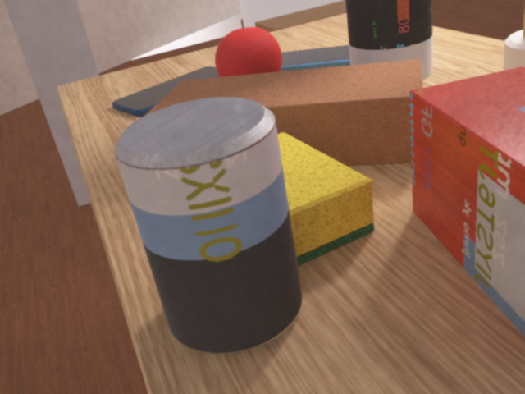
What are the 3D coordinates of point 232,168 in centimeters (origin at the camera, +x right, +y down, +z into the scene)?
(-1.2, -1.2, 22.3)

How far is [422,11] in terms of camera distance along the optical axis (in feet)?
1.787

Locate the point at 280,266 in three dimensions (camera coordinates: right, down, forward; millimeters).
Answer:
(9, 33, 259)

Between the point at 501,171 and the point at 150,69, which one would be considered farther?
the point at 150,69

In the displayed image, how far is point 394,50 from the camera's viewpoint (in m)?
0.554

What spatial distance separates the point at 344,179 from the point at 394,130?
0.098m

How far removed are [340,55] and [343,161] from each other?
0.964 feet

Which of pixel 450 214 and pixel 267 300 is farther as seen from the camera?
pixel 450 214

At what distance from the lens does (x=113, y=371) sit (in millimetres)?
1466

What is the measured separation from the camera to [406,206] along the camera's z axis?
36.5 centimetres

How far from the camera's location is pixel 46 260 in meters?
2.021

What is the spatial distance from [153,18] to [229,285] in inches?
195.95

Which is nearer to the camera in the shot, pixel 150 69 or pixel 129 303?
pixel 129 303

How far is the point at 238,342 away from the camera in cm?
26.2

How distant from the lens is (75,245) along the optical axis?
2.083 metres

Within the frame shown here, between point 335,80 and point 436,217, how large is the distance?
0.174 meters

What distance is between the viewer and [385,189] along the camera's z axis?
389mm

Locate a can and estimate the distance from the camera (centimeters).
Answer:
[214, 221], 23.0 centimeters
